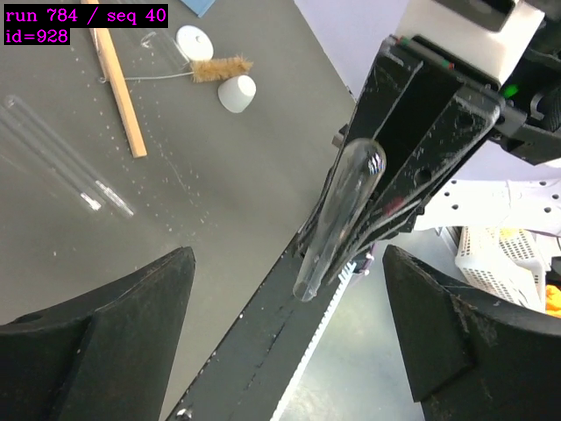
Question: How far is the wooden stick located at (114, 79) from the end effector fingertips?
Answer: approximately 0.315 m

